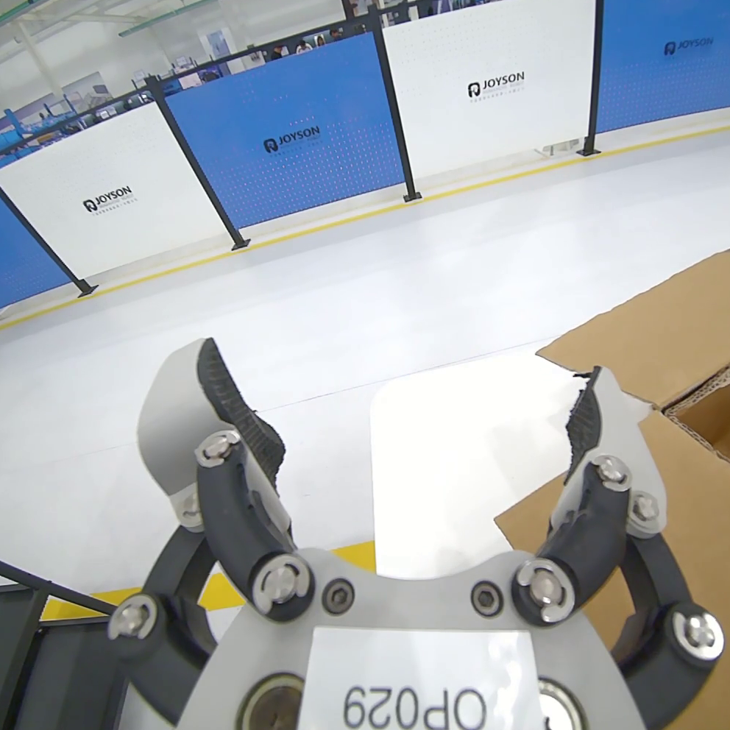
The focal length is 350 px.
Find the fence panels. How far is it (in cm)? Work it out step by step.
Location: (284, 148)
Edges: (197, 162), (389, 106)
Span in pixels = √((389 - 197)² + (162 - 106)²) = 200 px
Physical span ≈ 139.7 cm
Distance = focal length × physical span / span in pixels = 350 × 139.7 / 200 = 244.5 cm
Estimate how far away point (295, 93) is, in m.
2.238
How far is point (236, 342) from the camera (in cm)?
179.4
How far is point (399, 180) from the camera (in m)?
2.665
